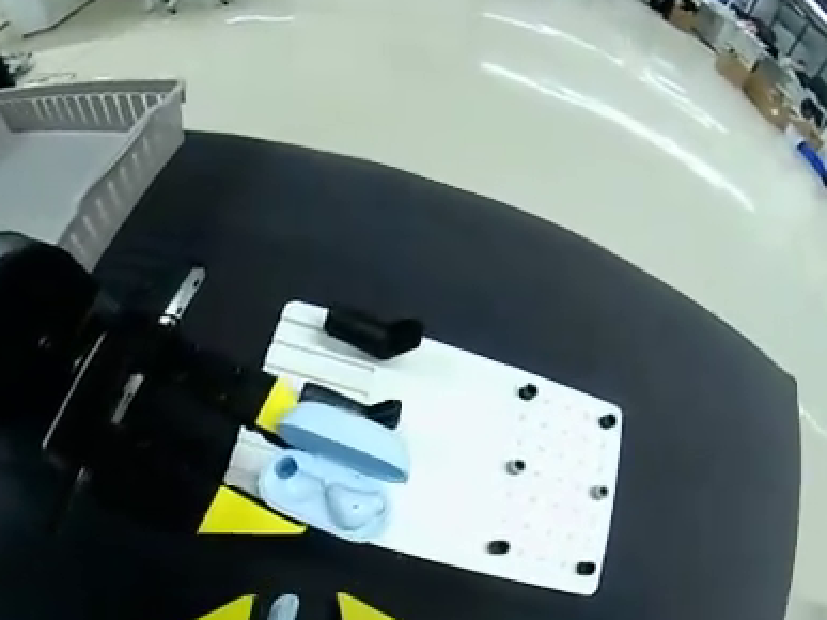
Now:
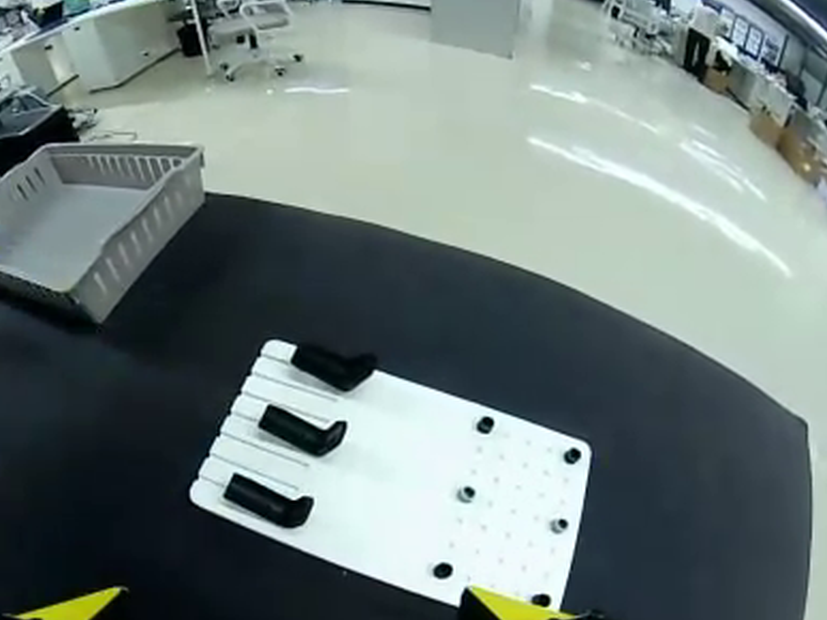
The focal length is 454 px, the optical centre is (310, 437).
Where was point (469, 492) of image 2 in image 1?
[518, 465]
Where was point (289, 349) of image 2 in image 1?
[318, 313]
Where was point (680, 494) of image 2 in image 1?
[696, 455]
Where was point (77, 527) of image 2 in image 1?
[92, 538]
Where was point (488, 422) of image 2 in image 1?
[530, 389]
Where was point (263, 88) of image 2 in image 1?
[207, 19]
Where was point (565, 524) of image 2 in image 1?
[604, 491]
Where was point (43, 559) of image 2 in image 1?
[58, 578]
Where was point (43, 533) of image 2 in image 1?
[52, 549]
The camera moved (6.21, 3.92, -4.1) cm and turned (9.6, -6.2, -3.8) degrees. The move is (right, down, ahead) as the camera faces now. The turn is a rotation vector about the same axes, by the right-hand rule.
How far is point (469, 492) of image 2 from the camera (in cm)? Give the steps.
Same point in image 1: (518, 465)
Lens distortion: too large to triangulate
Depth: about 32.0 cm
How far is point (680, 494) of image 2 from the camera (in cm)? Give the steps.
Same point in image 1: (696, 455)
Lens distortion: too large to triangulate
Depth: about 30.5 cm
